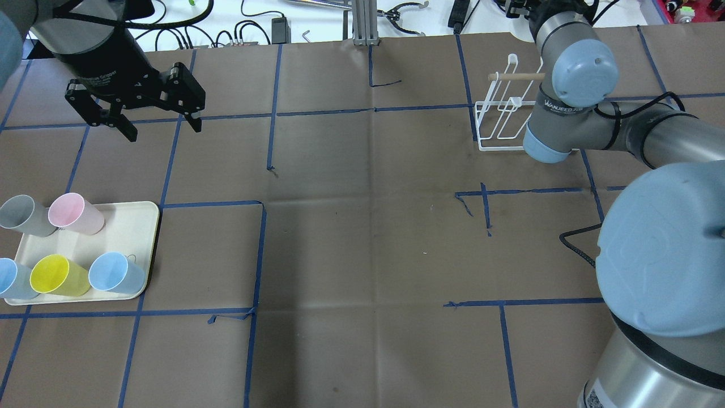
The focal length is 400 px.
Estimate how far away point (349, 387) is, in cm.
72.6
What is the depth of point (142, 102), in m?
0.479
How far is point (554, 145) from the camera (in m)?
0.611
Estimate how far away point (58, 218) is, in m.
0.846
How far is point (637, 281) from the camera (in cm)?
26.8
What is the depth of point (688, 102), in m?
0.945
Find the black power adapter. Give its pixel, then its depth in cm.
(281, 31), 120.5 cm
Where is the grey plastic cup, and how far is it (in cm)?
(18, 213), 86.0 cm
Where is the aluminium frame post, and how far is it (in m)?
(364, 12), 0.970 m
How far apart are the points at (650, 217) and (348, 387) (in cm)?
60.9
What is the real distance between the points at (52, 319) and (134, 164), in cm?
37.1
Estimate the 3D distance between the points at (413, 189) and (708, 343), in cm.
65.9
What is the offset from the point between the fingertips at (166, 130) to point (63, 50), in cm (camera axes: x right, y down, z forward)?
-1.3, -4.5, -17.4
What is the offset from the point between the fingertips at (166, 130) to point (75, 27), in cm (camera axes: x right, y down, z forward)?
1.0, -6.1, -18.9
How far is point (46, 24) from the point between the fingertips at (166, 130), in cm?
21.0
